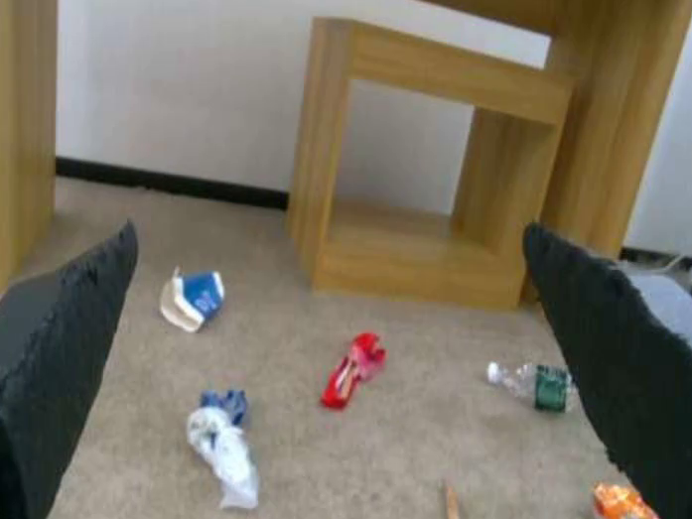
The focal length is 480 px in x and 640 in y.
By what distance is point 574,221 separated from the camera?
1266 millimetres

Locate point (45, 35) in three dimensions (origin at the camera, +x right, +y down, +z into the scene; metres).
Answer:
(-0.641, -0.359, 0.936)

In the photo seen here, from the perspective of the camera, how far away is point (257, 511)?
0.596 meters

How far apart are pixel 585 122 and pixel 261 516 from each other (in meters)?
1.084

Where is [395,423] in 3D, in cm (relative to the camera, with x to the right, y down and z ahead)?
(7.9, 20.4, 81.0)

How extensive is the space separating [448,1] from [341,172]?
51.2cm

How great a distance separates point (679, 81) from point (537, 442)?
1.559 m

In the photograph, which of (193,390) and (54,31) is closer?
(193,390)

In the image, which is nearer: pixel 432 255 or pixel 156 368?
pixel 156 368

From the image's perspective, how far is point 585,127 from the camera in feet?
4.102

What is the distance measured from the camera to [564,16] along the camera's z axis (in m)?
1.338

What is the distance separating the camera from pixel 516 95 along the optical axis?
1.173 m

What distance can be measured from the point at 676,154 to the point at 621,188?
108.0 cm

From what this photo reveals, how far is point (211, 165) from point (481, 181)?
82.3 cm

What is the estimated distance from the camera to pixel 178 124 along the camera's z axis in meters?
1.399

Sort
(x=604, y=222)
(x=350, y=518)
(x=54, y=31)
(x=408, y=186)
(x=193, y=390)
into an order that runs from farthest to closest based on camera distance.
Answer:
(x=408, y=186) → (x=604, y=222) → (x=54, y=31) → (x=193, y=390) → (x=350, y=518)

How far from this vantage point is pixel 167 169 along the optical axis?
1.418 m

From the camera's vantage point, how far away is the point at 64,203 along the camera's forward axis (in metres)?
1.174

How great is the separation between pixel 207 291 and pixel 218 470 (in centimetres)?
39.4

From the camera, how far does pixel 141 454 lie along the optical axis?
612 millimetres

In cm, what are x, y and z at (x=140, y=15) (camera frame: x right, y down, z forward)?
(-59.3, -52.8, 129.9)

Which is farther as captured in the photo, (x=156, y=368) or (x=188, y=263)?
(x=188, y=263)

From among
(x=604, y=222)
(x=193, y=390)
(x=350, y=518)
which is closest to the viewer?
(x=350, y=518)
